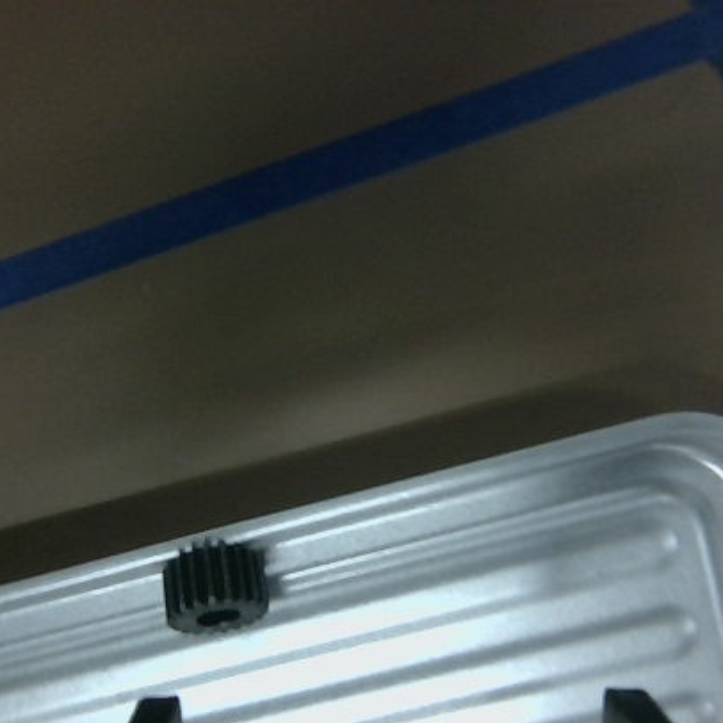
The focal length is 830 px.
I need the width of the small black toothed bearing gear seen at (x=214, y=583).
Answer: 2.1 centimetres
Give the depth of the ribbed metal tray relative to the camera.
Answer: 18.1 centimetres
